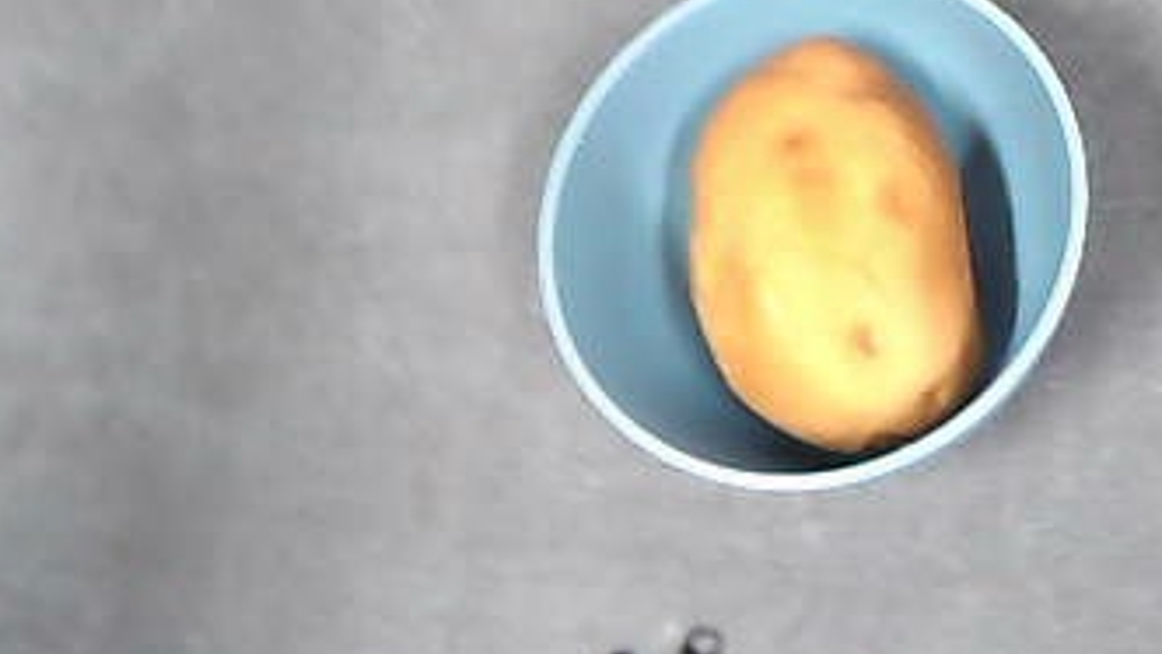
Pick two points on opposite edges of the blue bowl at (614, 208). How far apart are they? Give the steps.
True size ≈ 12.0 cm
Edges: (540, 222), (1083, 222)
Size in pixels = 1083 - 540 = 543 px
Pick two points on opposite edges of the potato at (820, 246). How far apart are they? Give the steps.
True size ≈ 5.9 cm
Edges: (692, 264), (962, 228)
Size in pixels = √((962 - 692)² + (264 - 228)²) = 272 px
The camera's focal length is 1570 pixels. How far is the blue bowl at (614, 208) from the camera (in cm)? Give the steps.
Depth = focal length × true size / size in pixels = 1570 × 12.0 / 543 = 34.7 cm
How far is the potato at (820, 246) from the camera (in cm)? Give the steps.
Depth = focal length × true size / size in pixels = 1570 × 5.9 / 272 = 34.1 cm
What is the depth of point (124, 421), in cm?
45.4
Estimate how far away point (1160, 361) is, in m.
0.363
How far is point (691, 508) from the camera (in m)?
0.392
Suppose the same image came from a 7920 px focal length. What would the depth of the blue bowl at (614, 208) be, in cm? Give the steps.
Depth = focal length × true size / size in pixels = 7920 × 12.0 / 543 = 175.0 cm
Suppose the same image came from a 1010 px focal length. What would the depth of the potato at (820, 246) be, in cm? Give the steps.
Depth = focal length × true size / size in pixels = 1010 × 5.9 / 272 = 21.9 cm
